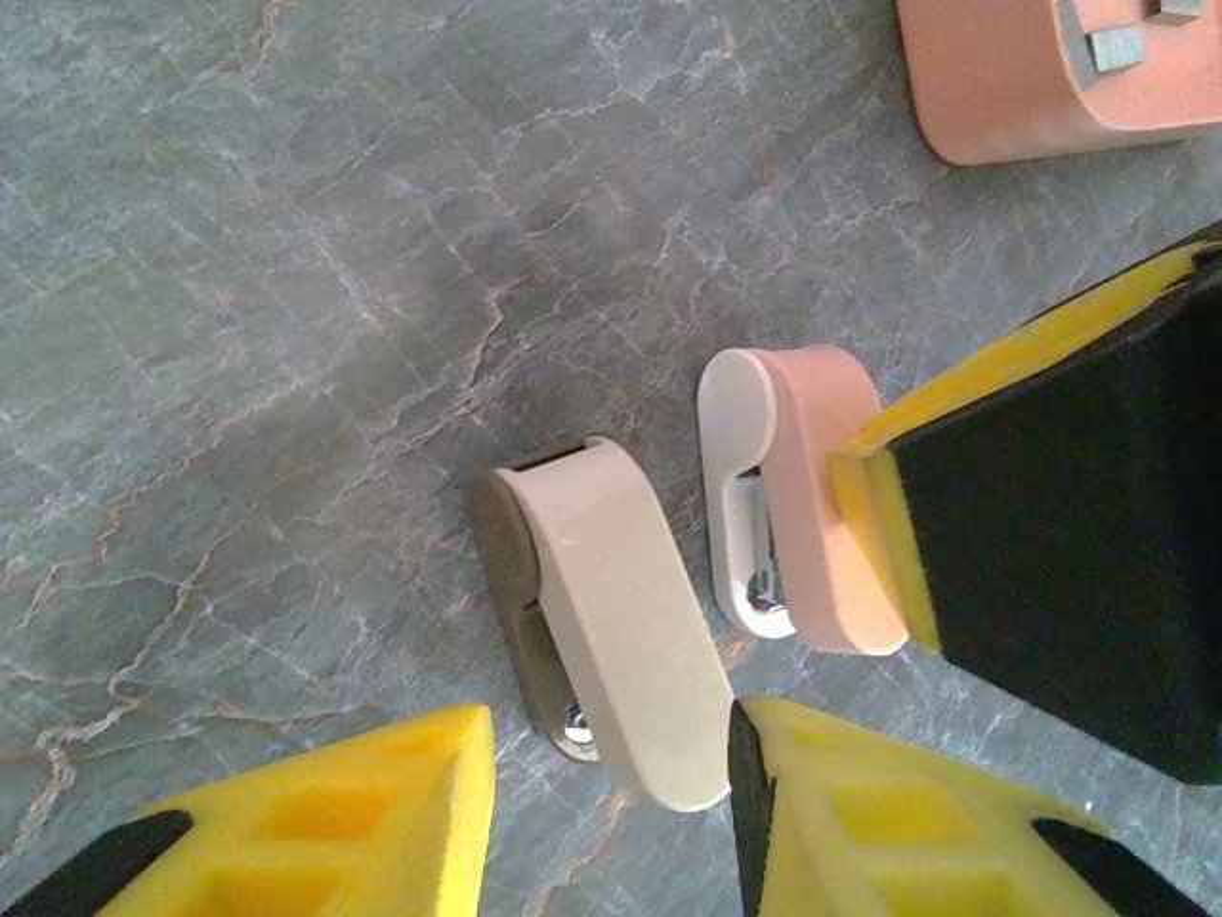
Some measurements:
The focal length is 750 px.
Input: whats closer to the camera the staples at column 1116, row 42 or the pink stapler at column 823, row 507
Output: the pink stapler
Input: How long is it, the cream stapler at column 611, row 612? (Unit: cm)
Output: 6.1 centimetres
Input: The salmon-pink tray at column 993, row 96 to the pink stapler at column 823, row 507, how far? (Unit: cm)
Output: 11.8 centimetres
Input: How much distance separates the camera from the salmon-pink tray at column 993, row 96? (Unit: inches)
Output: 7.2 inches
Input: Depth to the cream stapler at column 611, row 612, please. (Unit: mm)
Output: 123 millimetres
